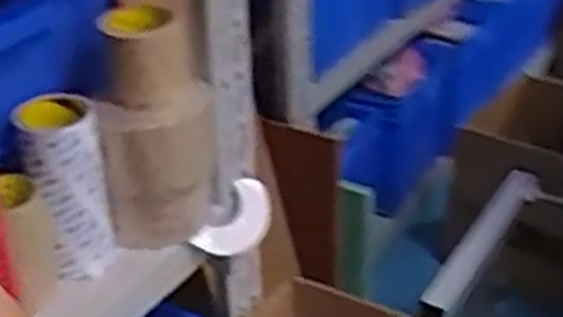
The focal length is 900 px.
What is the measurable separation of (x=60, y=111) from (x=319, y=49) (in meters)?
0.669

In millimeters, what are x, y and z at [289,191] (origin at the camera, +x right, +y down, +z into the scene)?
(15, 62, 1684)

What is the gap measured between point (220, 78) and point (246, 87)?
4.5 cm

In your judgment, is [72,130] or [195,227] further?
[195,227]

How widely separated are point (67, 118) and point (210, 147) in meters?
0.207

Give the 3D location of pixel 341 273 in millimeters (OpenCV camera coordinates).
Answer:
(110, 212, 1659)

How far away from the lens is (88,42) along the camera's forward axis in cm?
114.1

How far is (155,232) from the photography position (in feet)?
3.846

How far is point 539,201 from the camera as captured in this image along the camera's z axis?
70.36 inches

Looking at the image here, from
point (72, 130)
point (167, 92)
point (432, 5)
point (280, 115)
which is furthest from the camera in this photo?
point (432, 5)

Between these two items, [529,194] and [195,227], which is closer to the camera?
[195,227]

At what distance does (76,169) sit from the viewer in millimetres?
1074

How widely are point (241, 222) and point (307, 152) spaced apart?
363 millimetres

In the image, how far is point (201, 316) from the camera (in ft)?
4.828

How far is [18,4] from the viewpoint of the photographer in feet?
3.842

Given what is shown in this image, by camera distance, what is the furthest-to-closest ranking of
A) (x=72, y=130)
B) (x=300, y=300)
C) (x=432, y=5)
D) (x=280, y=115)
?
1. (x=432, y=5)
2. (x=280, y=115)
3. (x=300, y=300)
4. (x=72, y=130)

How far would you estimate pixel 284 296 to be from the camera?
1462 mm

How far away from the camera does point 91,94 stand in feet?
3.661

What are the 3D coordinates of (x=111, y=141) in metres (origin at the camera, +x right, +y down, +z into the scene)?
(-0.208, -0.021, 1.108)

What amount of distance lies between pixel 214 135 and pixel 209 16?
0.161 metres

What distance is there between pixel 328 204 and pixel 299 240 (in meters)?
0.107

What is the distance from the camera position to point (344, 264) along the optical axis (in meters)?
1.655

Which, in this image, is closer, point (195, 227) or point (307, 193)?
point (195, 227)
